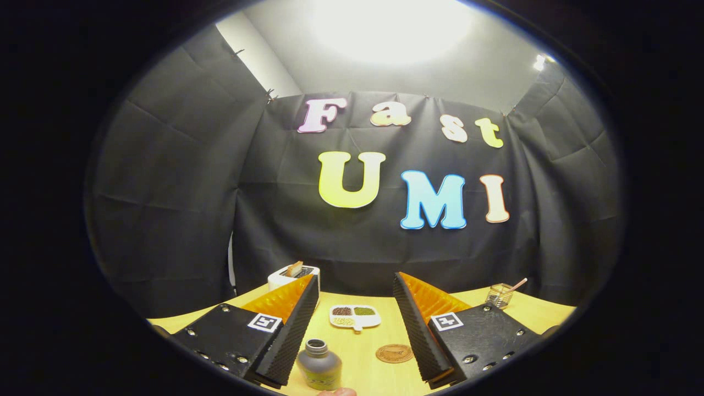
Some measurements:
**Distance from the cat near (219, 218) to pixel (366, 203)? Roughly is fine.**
not in the image

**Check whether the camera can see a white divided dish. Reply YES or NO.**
YES

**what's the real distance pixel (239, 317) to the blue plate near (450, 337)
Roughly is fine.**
no blue plate in view

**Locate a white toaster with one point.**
(292, 275)

